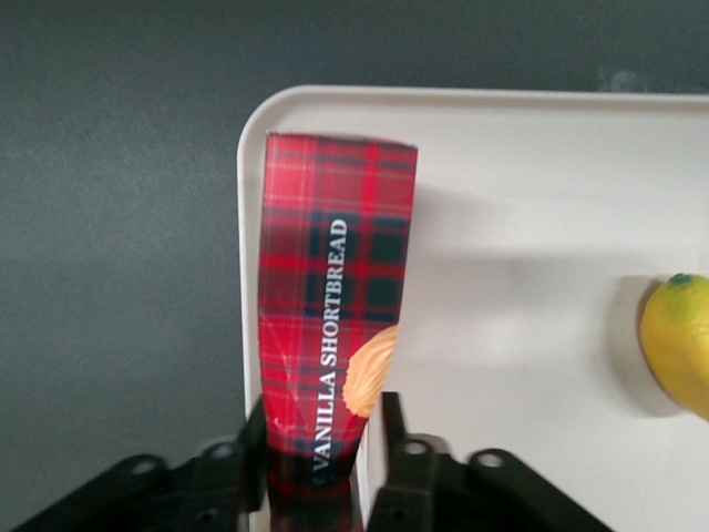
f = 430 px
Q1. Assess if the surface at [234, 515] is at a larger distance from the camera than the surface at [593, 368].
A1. No.

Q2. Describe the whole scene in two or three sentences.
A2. A black gripper is at the bottom of the photo, with a red tartan package of vanilla shortbread between its jaws. Behind it is a pale tray with rounded corners on a dark grey surface. A yellow fruit with a greenish tip sits in the tray, partly cut off by the edge of the photo.

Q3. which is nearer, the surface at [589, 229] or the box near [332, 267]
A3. The box near [332, 267].

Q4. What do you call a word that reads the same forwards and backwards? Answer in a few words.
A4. A palindrome

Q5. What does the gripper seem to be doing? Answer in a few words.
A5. Picking up or placing a package

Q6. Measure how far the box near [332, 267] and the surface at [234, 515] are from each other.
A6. 5.9 cm.

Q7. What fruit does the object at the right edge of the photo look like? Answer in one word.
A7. Lemon

